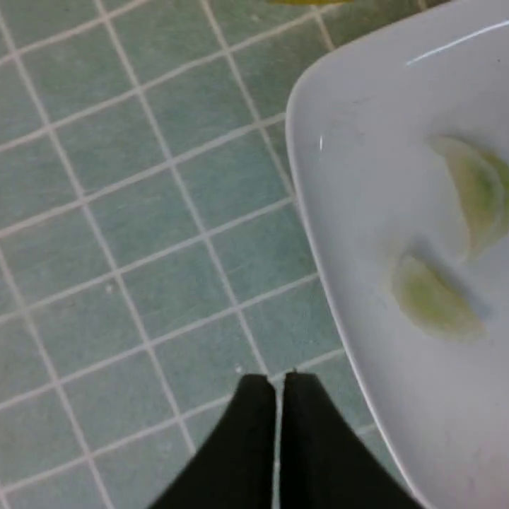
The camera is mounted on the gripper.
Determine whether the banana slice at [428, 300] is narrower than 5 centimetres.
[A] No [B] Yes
B
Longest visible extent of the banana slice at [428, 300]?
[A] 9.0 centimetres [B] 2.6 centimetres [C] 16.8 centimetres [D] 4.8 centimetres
D
